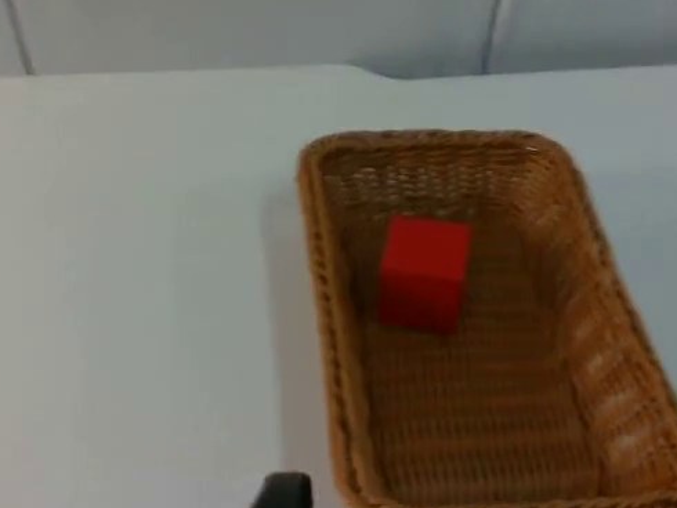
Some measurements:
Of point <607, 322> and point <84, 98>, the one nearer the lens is point <607, 322>.
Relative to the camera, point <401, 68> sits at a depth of 77.3 cm.
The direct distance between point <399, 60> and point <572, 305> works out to 32.6 cm.
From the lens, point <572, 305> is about 53.0 cm away.
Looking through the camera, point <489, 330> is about 53.6 cm away.
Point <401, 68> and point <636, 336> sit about 37.8 cm from each other.
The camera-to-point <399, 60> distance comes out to 76.7 cm.
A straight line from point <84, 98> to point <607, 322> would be 44.5 cm long.
